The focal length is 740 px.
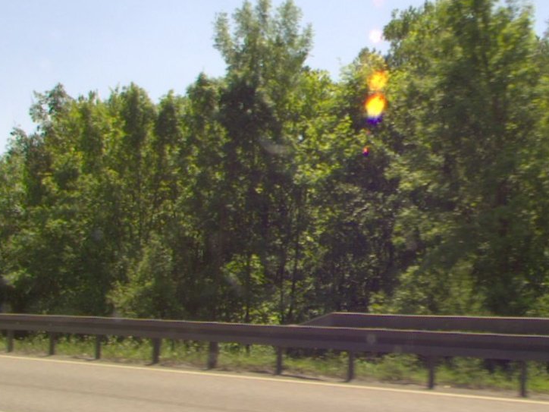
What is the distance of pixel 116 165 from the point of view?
2626cm

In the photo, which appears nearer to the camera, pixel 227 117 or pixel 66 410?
pixel 66 410

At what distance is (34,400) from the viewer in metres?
8.96

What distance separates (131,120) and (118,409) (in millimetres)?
18372

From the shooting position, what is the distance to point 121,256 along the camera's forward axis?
25.3 metres

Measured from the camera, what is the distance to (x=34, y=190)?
114 ft

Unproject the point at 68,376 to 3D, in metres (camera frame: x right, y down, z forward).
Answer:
(-3.00, 2.42, 11.13)

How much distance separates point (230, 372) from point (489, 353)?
404 cm

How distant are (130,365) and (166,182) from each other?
14.3 metres

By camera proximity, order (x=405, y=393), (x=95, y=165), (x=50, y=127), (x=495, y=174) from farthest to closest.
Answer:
(x=50, y=127) → (x=95, y=165) → (x=495, y=174) → (x=405, y=393)

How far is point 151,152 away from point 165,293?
6881 millimetres

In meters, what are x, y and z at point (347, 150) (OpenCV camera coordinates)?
(2.30, -1.64, 23.17)

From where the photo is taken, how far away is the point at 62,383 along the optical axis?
33.8 ft

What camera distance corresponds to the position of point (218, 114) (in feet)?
73.9

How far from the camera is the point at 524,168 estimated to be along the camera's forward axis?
619 inches

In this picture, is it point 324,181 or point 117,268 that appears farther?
point 117,268

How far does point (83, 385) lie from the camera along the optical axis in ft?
33.6

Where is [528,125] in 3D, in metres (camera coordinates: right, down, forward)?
(6.46, -1.95, 18.52)

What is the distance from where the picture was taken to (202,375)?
11.0m

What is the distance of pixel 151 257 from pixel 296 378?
1299 cm

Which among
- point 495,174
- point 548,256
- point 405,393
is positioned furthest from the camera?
point 548,256

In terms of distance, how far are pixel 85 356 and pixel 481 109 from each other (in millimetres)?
8859

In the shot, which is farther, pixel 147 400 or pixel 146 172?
pixel 146 172
